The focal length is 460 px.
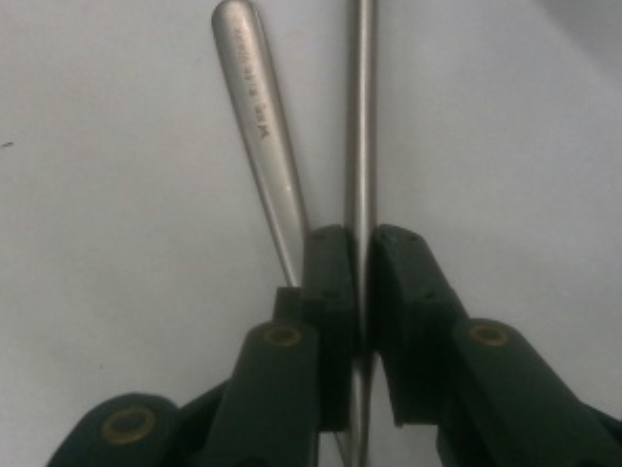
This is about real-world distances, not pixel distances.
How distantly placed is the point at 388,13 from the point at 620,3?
0.192ft

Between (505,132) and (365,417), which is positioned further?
(505,132)

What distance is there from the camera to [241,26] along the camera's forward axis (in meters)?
0.120

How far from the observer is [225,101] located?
0.399ft

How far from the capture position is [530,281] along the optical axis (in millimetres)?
116

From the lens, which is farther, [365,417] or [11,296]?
[11,296]

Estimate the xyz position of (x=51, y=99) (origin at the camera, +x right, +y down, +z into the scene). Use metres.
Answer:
(-0.071, -0.037, 0.126)

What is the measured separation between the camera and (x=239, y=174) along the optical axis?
0.122m

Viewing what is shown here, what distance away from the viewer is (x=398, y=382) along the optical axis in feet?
0.247

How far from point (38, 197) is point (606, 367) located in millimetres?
157

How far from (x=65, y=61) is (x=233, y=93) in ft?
0.157

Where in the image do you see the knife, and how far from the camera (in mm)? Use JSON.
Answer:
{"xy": [359, 105], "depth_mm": 111}

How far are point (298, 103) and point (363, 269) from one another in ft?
0.170

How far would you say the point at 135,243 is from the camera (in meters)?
0.124

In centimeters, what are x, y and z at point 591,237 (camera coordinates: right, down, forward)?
(7.2, 0.1, 11.4)

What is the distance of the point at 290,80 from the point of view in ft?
0.393

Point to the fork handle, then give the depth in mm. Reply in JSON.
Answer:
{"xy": [258, 105], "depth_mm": 120}

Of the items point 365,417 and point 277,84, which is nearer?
point 365,417

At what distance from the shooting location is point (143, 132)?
0.406 feet
